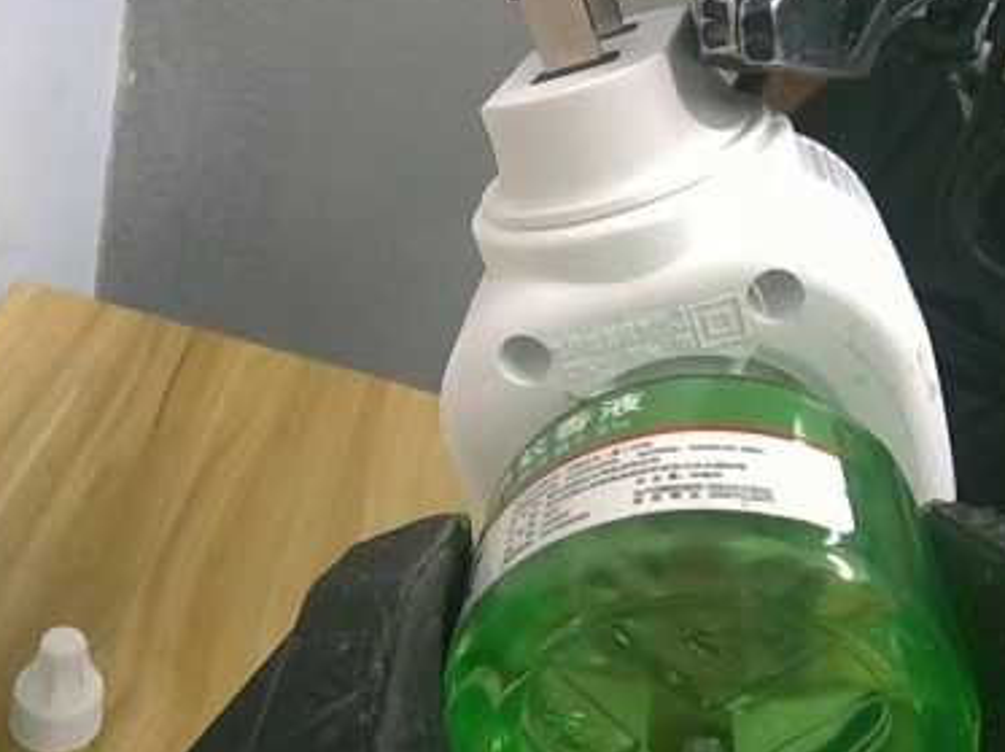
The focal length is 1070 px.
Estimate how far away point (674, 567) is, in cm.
7.8
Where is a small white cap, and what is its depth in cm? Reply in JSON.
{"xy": [57, 691], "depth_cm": 33.9}
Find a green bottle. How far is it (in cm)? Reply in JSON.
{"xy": [709, 685], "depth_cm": 8.3}
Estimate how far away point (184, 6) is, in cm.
65.2
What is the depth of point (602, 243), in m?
0.104
